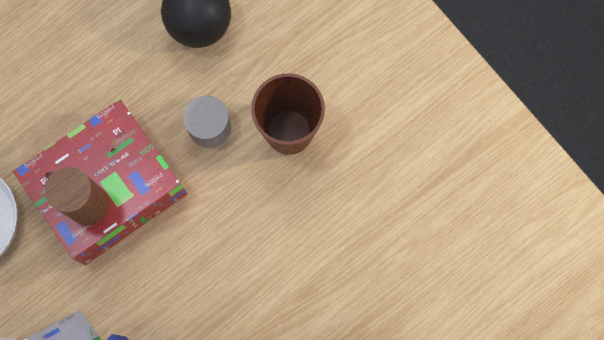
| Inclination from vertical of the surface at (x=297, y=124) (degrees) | 90 |
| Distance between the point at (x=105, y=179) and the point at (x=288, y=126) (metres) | 0.181 |
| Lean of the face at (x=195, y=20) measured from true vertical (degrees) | 53 |
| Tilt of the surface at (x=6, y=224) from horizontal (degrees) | 0 |
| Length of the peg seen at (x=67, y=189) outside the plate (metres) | 0.068 |
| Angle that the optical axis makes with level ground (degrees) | 77 |
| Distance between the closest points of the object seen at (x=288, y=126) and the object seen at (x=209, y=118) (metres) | 0.029 |
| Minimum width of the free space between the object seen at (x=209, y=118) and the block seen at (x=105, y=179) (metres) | 0.034 |
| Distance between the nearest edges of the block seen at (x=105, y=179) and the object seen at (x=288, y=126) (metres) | 0.086 |
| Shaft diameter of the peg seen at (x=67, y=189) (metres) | 0.038 |
